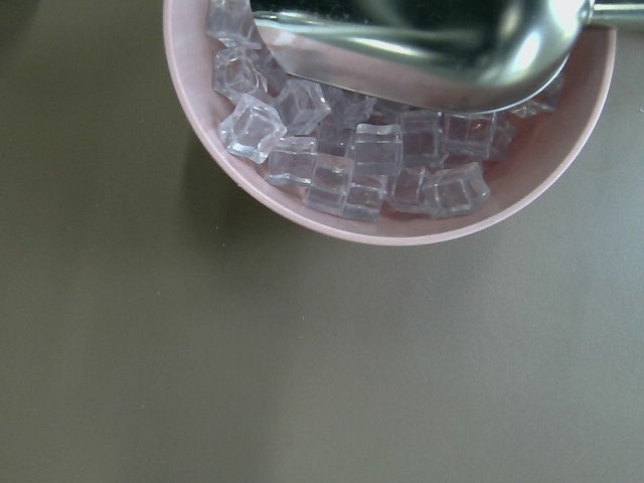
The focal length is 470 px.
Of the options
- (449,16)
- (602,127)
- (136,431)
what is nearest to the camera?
(449,16)

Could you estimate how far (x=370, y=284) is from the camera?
29.3cm

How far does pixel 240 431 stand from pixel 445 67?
0.234 metres

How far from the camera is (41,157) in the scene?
290 mm

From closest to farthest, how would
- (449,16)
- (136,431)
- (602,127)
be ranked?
(449,16) → (136,431) → (602,127)

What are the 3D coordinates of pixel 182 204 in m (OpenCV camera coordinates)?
(-0.088, -0.022, 0.292)

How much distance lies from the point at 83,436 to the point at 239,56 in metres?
0.241

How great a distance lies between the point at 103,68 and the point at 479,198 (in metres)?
0.243

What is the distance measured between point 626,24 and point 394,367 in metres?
0.213

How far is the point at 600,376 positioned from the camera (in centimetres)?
29.5

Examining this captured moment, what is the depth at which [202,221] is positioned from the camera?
0.956ft

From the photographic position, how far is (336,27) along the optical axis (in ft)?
0.700

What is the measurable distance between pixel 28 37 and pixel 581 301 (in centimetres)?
39.1

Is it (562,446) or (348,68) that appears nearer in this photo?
(348,68)

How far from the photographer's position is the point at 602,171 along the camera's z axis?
0.996 feet

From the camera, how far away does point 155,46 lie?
11.71 inches

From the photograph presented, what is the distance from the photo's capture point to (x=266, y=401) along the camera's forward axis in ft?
0.941

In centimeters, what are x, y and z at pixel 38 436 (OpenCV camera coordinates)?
(-17.2, 11.9, 28.0)

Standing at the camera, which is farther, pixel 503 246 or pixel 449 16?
pixel 503 246

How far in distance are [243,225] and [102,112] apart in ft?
0.376

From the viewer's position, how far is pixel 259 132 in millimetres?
225

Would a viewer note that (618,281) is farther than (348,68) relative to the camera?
Yes

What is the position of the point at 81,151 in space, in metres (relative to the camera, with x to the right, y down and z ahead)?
(-0.152, -0.056, 0.291)
